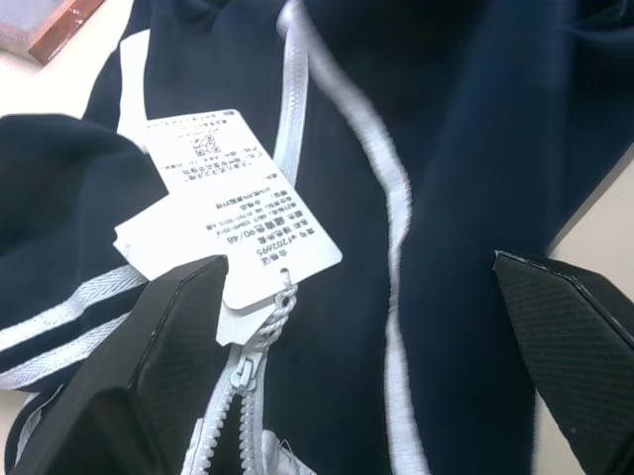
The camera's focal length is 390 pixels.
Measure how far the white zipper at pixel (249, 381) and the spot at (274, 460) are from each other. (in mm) 22 mm
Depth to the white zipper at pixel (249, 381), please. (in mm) 107 mm
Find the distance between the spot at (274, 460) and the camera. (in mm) 104 mm
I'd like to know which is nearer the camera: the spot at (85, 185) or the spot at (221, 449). the spot at (221, 449)
